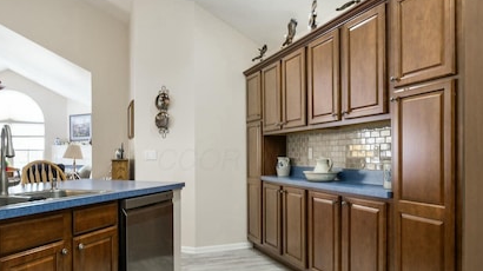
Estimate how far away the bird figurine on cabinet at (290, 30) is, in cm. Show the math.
Edge pixels: (293, 18), (286, 46)
Real span ~ 29.2 cm
Apparent span = sqrt((293 - 286)**2 + (46 - 18)**2) = 29 px
Focal length ~ 370 px
Depth = focal length * real span / apparent span = 370 * 29.2 / 29 = 372.6 cm
